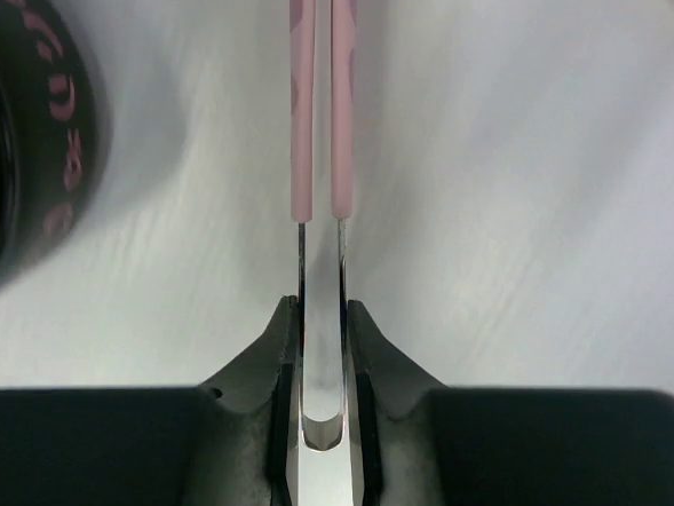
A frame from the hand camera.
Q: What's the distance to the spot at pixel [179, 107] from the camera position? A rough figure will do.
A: I'd say 0.14 metres.
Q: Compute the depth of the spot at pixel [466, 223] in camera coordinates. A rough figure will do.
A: Around 0.15 metres.
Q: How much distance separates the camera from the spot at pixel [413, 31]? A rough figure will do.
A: Estimated at 0.13 metres.
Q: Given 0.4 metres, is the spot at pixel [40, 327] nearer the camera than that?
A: yes
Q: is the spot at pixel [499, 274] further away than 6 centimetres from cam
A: yes
